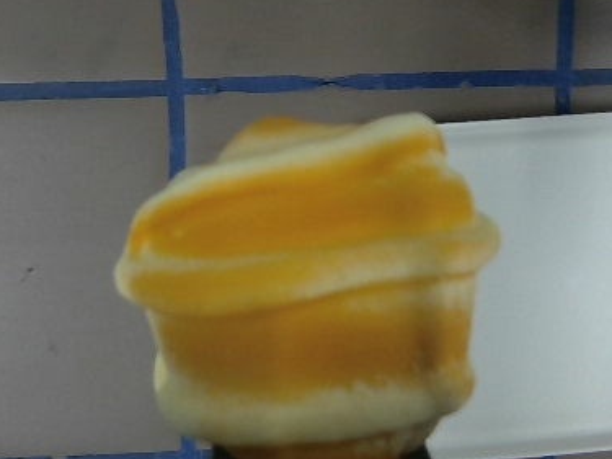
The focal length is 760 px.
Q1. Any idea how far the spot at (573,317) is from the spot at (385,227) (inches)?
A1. 16.5 inches

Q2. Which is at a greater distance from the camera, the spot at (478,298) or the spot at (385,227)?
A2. the spot at (478,298)

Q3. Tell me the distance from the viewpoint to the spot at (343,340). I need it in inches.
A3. 4.6 inches

